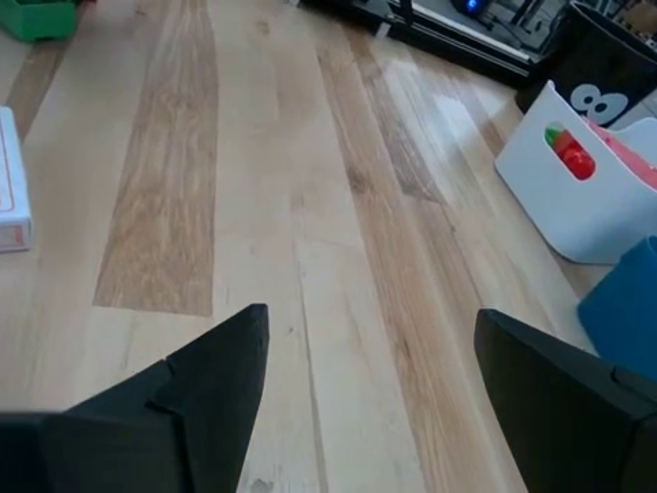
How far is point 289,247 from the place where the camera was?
0.236 metres

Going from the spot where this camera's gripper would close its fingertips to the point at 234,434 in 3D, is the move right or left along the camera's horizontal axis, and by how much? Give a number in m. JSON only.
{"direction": "left", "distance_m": 0.028}

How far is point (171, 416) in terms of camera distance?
5.7 cm

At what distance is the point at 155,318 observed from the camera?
179 mm

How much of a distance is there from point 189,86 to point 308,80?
0.111 metres

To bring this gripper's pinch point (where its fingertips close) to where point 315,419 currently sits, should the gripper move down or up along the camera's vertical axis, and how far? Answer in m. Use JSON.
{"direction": "down", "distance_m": 0.051}

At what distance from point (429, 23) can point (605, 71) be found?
0.709ft

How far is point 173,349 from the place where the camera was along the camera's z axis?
17.4cm

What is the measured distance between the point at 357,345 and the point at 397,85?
310mm

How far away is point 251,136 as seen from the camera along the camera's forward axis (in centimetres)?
28.5

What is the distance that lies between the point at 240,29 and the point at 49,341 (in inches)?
12.15

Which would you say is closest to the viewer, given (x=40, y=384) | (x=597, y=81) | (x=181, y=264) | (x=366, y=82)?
(x=40, y=384)

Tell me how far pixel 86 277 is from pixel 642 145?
514mm

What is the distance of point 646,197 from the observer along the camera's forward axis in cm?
29.7

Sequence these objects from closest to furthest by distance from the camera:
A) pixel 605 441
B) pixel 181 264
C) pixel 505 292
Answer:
pixel 605 441 → pixel 181 264 → pixel 505 292

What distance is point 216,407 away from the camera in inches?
2.82

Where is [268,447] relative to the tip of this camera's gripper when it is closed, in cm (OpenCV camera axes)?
(-3.3, 5.5, 5.6)

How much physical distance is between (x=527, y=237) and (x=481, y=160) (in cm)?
9.3

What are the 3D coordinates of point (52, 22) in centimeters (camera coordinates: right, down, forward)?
(-16.1, -13.1, 26.0)

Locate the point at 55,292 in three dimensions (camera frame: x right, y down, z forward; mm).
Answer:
(-104, 17, 169)

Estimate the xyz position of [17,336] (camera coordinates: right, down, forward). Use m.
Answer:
(-0.108, 0.031, 0.154)

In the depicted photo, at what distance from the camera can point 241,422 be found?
0.084 m

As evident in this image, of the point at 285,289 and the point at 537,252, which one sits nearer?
the point at 285,289

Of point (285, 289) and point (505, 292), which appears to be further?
point (505, 292)

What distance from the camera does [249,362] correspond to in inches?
3.47

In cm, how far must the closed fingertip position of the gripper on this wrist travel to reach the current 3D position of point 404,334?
12.6

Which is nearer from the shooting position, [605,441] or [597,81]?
[605,441]
